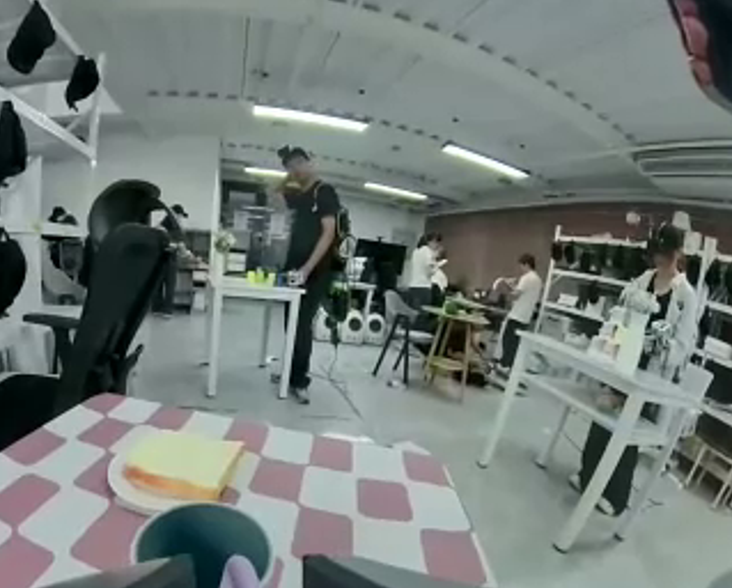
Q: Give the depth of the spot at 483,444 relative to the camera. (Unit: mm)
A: 2236 millimeters
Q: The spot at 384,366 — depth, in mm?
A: 3567 millimeters
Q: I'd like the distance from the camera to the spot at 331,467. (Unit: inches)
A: 18.4 inches
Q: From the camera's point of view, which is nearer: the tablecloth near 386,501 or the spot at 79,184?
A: the tablecloth near 386,501
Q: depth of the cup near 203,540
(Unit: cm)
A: 17.9 centimeters
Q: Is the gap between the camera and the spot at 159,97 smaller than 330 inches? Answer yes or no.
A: yes
